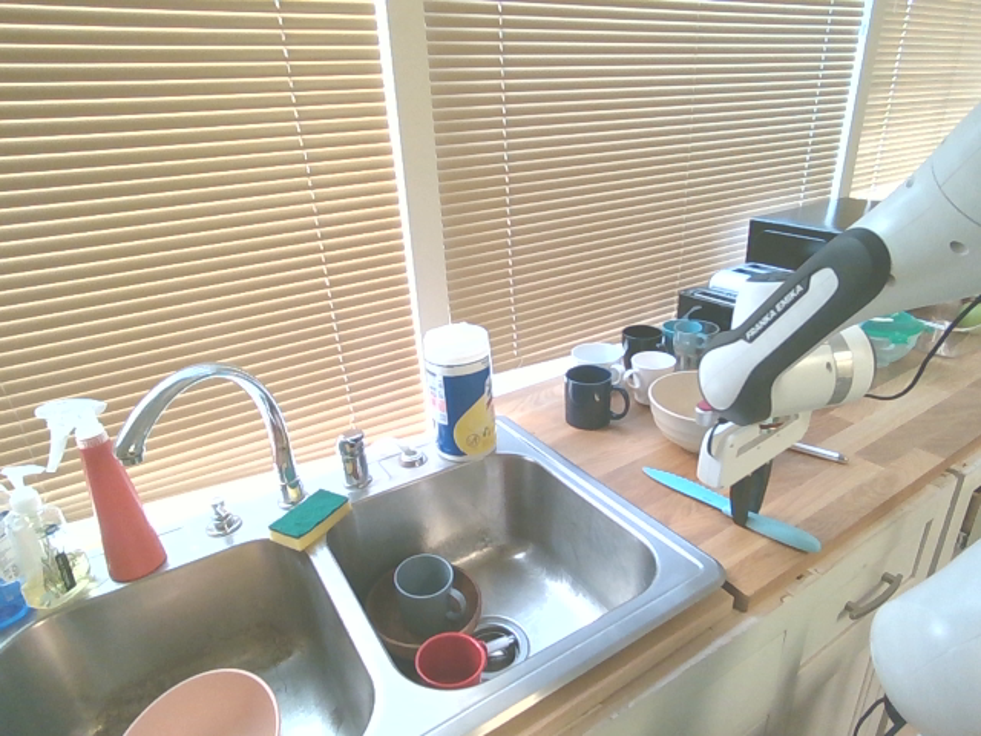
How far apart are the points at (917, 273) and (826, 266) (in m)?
0.063
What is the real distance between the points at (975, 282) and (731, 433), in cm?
32.5
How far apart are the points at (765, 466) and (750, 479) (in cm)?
3.4
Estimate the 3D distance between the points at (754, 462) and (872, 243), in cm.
38.0
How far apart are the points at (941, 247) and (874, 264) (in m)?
0.042
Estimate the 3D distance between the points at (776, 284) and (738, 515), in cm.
33.6
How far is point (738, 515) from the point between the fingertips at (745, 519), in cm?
2.3
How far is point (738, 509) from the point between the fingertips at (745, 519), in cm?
3.2
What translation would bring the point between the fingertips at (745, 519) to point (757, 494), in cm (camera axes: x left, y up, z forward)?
-0.9, 3.8, -1.8
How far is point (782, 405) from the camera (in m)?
0.609
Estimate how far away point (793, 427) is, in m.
0.809
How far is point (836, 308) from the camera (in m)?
0.491
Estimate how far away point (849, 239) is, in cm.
47.8
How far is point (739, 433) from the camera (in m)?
0.734
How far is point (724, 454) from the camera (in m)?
0.726
